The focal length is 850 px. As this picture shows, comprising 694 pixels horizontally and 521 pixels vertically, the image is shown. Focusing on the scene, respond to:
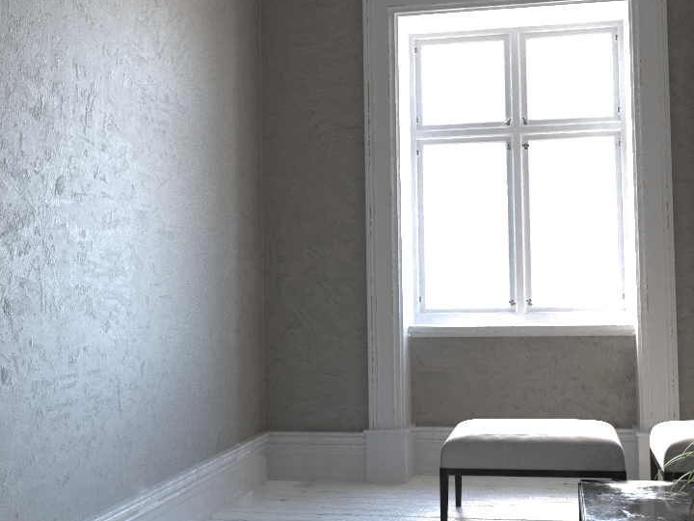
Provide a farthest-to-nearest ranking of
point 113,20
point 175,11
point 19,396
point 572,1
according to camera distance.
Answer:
point 572,1, point 175,11, point 113,20, point 19,396

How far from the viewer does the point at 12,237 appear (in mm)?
2921

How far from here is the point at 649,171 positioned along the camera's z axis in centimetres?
470

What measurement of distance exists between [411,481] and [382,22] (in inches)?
107

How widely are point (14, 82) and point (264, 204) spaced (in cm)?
242

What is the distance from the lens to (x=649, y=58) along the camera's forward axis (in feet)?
15.5

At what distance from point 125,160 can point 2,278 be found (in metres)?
0.95

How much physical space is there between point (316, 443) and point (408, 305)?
0.99m

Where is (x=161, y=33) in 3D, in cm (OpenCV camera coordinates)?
(-85, -105, 401)

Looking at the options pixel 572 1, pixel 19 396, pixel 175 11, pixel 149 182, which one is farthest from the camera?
pixel 572 1

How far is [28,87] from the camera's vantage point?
302cm

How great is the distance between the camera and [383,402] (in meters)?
5.03

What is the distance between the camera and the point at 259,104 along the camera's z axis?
17.3 feet

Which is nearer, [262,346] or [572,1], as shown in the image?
[572,1]

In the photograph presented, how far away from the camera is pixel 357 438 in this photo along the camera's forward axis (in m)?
5.04

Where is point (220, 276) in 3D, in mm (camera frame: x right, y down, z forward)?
(-672, 84, 4623)

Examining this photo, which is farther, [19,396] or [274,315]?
[274,315]

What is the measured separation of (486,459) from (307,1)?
299 cm

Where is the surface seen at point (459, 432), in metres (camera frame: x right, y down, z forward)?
(0.53, 0.81, 3.98)

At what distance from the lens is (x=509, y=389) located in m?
5.09

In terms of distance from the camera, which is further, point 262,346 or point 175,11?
point 262,346

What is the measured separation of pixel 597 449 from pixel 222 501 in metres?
1.98

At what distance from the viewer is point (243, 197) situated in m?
4.98
